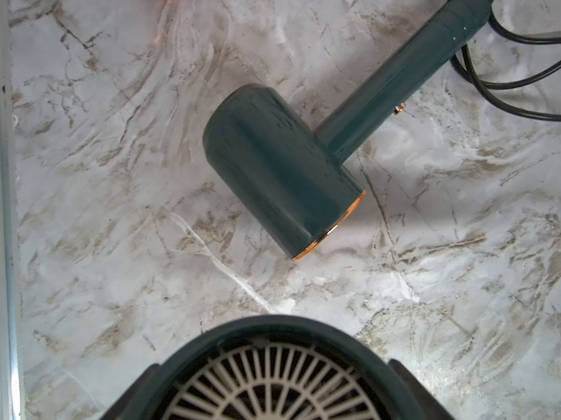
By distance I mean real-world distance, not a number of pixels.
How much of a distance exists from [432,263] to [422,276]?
0.014 metres

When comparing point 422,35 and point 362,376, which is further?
point 422,35

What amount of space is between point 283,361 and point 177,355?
0.028 m

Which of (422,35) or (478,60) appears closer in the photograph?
(422,35)

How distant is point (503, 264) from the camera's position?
245 millimetres

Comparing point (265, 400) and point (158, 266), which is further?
point (158, 266)

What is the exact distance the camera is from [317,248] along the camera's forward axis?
9.69 inches

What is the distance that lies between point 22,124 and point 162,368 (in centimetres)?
30.6

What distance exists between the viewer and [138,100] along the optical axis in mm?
254

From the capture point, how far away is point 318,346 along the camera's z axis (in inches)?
2.94

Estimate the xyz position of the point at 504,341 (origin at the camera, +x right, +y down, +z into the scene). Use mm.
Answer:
(201, 111, 242)

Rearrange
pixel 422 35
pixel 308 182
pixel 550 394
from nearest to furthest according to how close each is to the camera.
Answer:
pixel 308 182, pixel 422 35, pixel 550 394

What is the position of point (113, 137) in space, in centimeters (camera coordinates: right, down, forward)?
(-15.6, -6.3, 25.2)

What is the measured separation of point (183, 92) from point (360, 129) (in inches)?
6.41

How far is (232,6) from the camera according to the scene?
25.8 cm

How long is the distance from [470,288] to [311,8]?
0.916ft

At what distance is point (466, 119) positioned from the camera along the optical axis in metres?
0.252

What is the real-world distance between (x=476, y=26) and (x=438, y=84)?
0.143ft

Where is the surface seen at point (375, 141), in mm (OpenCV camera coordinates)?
(86, -58, 251)

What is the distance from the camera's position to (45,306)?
0.802 feet

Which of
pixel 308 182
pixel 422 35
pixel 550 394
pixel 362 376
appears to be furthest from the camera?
pixel 550 394

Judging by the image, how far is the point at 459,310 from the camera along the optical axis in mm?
243

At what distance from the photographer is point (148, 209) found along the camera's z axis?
0.248 m
